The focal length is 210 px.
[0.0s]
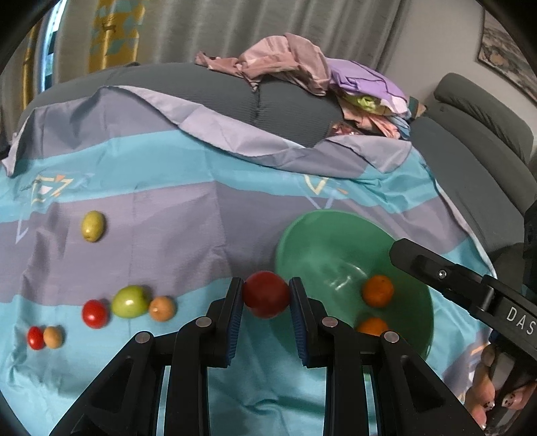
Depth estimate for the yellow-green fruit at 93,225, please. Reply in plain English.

In this image, the depth of the yellow-green fruit at 93,225 is roughly 20.3 centimetres.

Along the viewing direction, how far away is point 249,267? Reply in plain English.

In this image, the depth of point 249,267 is roughly 24.3 centimetres.

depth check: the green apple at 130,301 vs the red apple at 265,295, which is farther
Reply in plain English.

Of the two, the green apple at 130,301 and the red apple at 265,295, the farther is the green apple.

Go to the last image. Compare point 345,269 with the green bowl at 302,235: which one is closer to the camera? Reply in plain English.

Measured from the camera, the closer of point 345,269 and the green bowl at 302,235 is the green bowl at 302,235.

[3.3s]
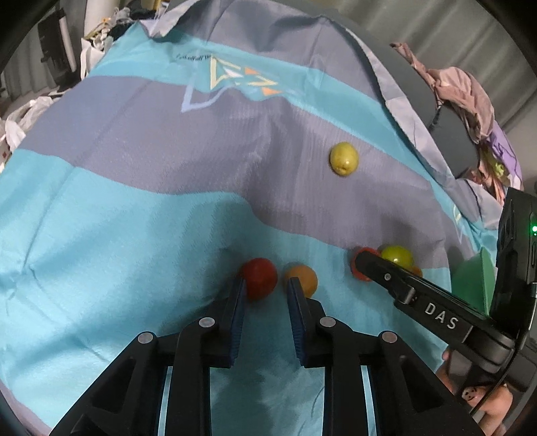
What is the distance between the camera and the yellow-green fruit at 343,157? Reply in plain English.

Measured from the camera, the yellow-green fruit at 343,157 is 21.4 centimetres away.

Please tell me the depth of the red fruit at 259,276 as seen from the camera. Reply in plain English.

In this image, the depth of the red fruit at 259,276 is roughly 12.9 centimetres.

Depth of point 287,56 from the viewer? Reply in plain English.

Point 287,56 lies at roughly 33.1 centimetres from the camera.

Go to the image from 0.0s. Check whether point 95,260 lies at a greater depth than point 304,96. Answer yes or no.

no

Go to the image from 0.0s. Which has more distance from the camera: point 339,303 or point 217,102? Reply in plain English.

In terms of distance to the camera, between point 217,102 and point 339,303 the larger belongs to point 217,102.

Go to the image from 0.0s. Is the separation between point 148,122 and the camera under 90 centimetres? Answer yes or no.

yes

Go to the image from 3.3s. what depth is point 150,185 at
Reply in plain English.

Point 150,185 sits 14.7 centimetres from the camera.

